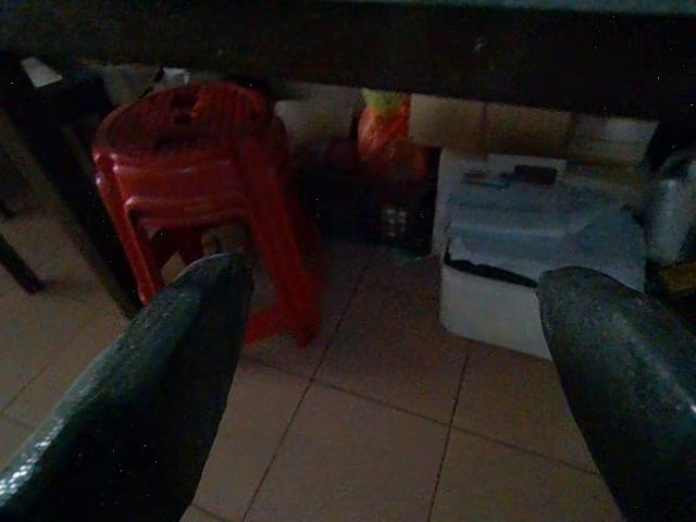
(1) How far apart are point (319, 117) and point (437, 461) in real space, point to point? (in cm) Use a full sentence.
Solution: Measured point to point, point (319, 117) and point (437, 461) are 79.8 cm apart.
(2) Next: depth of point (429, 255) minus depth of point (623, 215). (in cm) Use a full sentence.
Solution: From the viewpoint, point (429, 255) is farther than point (623, 215) by approximately 31.5 cm.
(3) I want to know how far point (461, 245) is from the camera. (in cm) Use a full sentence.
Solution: In camera coordinates, point (461, 245) has a depth of 74.0 cm.
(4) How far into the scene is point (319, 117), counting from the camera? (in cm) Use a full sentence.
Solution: Point (319, 117) sits 108.0 cm from the camera.
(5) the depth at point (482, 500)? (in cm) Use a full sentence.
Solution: From the lens, point (482, 500) is about 70.1 cm away.
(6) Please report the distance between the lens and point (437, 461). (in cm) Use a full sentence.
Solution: From the lens, point (437, 461) is about 74.9 cm away.
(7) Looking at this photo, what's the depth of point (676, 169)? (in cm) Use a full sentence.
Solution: Looking through the camera, point (676, 169) is about 77.5 cm away.
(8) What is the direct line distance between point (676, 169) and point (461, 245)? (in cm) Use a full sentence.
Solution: The vector from point (676, 169) to point (461, 245) has a length of 41.4 cm.
